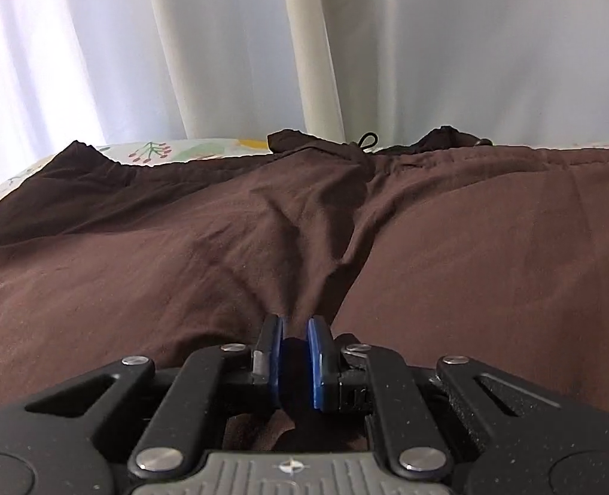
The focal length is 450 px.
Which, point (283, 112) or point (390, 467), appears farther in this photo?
point (283, 112)

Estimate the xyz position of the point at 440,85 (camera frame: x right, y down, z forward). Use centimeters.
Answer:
(16.7, -19.6, 49.8)

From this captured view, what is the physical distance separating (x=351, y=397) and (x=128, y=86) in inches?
24.28

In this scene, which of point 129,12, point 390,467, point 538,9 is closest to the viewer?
point 390,467

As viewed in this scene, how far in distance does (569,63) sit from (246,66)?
1.341ft

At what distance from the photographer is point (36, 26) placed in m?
0.558

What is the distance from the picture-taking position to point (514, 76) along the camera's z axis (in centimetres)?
46.1

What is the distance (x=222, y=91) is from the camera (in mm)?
564

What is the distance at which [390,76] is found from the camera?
20.08 inches

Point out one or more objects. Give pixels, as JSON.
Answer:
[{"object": "brown garment", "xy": [345, 249]}]

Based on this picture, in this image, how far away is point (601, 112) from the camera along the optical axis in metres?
0.434

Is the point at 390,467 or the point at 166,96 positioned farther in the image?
the point at 166,96

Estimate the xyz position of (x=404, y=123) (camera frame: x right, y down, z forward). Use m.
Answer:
(0.127, -0.156, 0.536)

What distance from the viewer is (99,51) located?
56.4 cm

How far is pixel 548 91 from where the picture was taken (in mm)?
452

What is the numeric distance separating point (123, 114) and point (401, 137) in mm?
405

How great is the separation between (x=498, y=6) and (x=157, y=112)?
476mm

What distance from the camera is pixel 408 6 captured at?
0.458 metres
